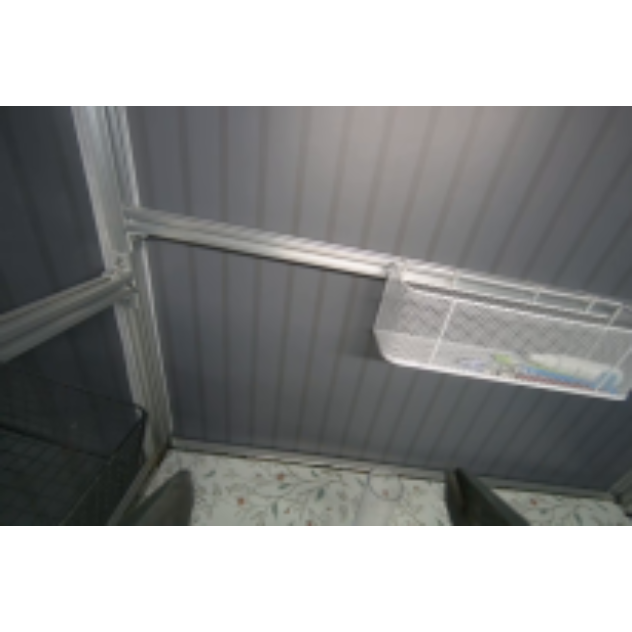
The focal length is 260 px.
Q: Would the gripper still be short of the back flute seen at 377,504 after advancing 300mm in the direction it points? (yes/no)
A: no
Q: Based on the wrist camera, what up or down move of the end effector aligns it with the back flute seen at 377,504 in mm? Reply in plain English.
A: You need 241mm down.
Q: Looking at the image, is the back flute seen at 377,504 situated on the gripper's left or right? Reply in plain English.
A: From what I can see, right.
